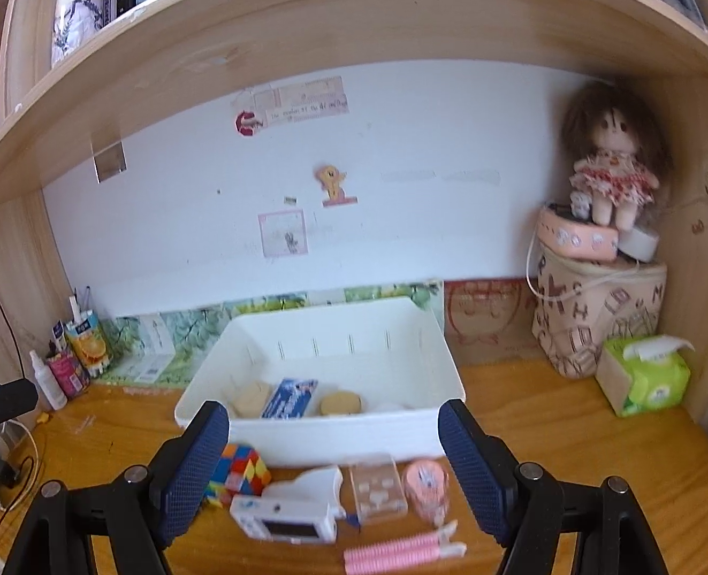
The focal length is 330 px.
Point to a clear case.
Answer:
(377, 490)

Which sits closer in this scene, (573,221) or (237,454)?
(237,454)

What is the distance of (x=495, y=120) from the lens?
400 mm

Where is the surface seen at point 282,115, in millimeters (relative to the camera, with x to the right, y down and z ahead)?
(-97, -248, 421)

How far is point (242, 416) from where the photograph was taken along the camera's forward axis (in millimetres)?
400

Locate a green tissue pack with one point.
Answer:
(646, 377)

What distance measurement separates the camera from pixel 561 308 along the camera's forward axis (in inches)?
15.19

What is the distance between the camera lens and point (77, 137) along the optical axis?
0.372 m

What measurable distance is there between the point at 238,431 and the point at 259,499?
0.080 meters

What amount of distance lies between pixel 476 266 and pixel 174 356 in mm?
583

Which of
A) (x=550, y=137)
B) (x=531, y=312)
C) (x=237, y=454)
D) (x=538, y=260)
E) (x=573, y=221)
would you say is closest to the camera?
(x=237, y=454)

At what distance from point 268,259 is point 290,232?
0.059 m

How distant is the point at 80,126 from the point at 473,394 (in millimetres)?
728

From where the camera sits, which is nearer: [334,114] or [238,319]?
[334,114]

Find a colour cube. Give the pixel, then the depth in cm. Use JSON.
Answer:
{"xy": [239, 474], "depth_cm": 26.4}

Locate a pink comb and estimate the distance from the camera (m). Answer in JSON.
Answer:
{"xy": [400, 554], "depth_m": 0.204}

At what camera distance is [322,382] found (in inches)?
18.52

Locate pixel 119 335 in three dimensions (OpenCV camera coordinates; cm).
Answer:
(-51.9, 9.6, 59.4)

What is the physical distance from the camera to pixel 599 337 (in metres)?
0.358

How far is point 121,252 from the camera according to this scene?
1.703 feet

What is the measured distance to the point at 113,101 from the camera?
13.42 inches

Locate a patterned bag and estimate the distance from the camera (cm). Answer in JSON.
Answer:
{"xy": [592, 313], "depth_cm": 34.7}

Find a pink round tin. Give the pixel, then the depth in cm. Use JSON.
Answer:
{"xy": [427, 482], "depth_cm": 27.4}
